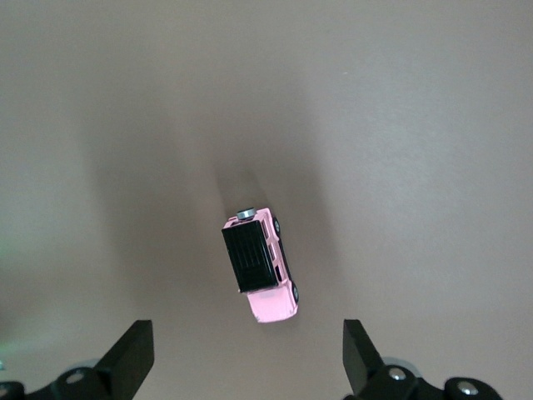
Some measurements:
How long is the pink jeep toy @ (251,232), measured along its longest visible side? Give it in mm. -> roughly 127 mm
